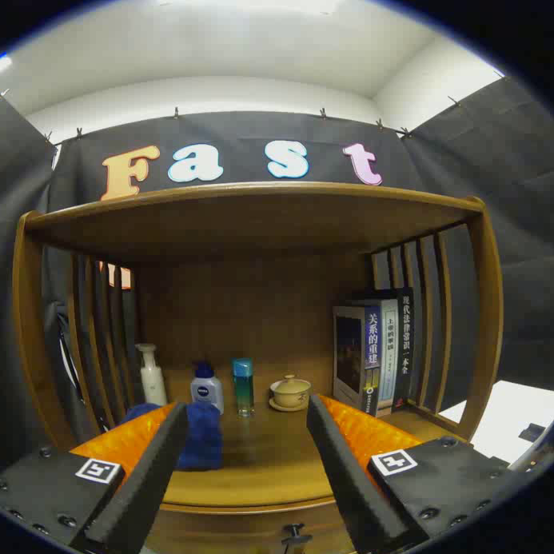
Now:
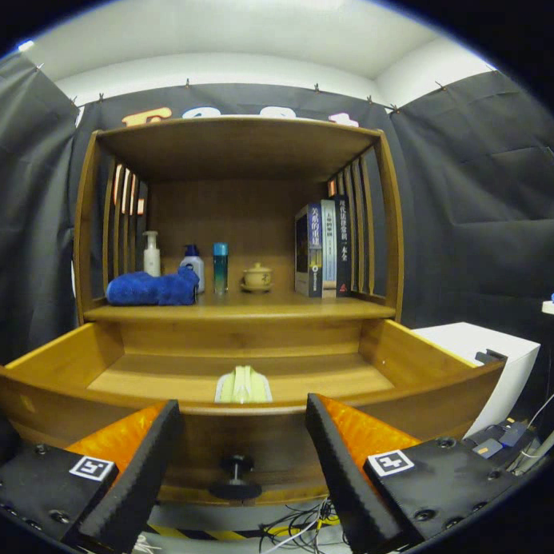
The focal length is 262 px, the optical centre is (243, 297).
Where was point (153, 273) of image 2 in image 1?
[158, 399]
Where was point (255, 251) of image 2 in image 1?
[283, 355]
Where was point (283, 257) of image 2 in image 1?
[318, 359]
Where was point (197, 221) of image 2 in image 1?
[206, 320]
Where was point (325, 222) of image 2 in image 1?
[386, 332]
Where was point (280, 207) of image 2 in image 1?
[313, 294]
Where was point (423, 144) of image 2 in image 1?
[442, 175]
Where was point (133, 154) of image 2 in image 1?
[98, 244]
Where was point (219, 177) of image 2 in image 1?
[230, 258]
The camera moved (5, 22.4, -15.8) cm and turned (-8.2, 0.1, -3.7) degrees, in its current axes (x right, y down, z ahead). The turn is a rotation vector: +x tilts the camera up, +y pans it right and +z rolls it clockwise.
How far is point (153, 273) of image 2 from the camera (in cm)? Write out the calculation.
Same point in image 1: (158, 399)
Lens distortion: too large to triangulate
Depth by eye ≈ 66.1 cm
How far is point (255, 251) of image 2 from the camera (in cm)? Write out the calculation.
Same point in image 1: (283, 355)
Lens distortion: too large to triangulate
Depth by eye ≈ 74.7 cm
